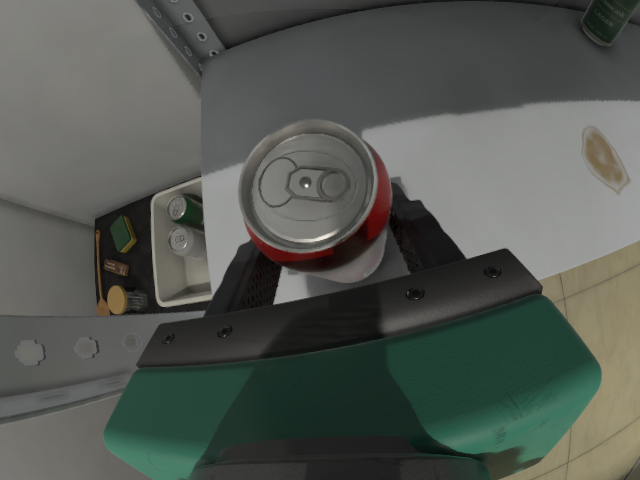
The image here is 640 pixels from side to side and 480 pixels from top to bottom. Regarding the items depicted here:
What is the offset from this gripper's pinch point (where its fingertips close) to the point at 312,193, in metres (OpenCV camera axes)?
(-0.010, -0.002, -0.076)

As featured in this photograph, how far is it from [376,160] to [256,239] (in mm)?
57

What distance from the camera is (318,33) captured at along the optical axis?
326 millimetres

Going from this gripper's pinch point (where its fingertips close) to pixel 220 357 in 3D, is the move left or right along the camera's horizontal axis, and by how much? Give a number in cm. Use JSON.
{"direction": "left", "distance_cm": 3.2}

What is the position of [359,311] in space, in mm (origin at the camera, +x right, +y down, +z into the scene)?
(9, 17, 68)

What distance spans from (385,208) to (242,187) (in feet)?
0.187

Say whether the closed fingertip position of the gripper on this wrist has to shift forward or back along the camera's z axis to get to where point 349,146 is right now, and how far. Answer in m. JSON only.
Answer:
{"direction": "back", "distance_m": 0.073}

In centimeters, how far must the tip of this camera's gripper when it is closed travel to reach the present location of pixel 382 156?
12.8

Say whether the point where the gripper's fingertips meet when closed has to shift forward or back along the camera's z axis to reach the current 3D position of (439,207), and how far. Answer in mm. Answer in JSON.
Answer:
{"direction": "forward", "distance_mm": 75}

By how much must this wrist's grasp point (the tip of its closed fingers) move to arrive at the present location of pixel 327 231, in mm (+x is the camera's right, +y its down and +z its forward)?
(-5, 12, -78)

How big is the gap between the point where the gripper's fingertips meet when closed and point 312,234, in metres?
0.079

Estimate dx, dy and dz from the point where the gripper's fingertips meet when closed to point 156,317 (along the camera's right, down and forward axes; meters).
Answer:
(-0.133, 0.075, 0.012)

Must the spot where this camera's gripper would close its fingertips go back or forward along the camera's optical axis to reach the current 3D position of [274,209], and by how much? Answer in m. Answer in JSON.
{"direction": "back", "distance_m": 0.073}

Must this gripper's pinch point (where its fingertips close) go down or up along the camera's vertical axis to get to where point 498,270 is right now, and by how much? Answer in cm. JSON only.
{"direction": "down", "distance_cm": 2.3}

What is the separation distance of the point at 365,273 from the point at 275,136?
12.4 cm

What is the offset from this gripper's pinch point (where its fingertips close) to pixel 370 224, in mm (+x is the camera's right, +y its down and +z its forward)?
(11, 10, -77)

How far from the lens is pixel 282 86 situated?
0.318m

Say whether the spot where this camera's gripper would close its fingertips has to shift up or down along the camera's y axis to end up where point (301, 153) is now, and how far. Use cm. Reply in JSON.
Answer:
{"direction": "up", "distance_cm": 1.9}

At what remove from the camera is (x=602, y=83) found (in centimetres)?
23.8

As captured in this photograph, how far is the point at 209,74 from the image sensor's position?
1.140ft
